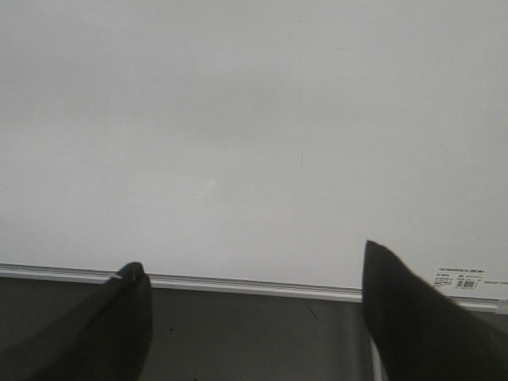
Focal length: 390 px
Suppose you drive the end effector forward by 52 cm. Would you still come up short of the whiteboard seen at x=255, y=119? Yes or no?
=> no
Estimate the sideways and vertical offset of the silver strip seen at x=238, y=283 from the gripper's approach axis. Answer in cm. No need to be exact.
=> The alignment correction needed for the silver strip seen at x=238, y=283 in the gripper's own frame is 2 cm to the left and 18 cm down.
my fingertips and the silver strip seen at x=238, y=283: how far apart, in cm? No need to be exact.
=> The silver strip seen at x=238, y=283 is located 31 cm from the end effector's fingertips.
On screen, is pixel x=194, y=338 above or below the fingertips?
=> In the photo, pixel x=194, y=338 is below the fingertips.
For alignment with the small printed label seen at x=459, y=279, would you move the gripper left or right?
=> To line up with the small printed label seen at x=459, y=279, the gripper must shift right.
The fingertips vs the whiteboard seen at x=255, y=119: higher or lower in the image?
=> The fingertips are lower in the image.
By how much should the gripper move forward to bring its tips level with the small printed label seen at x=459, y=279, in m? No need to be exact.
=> The axial distance from the jaws to the small printed label seen at x=459, y=279 is 0.25 m.
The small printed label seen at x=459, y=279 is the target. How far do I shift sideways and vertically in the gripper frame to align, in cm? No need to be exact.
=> To center the small printed label seen at x=459, y=279 on the tool axis, the gripper moves 21 cm to the right and 17 cm down.
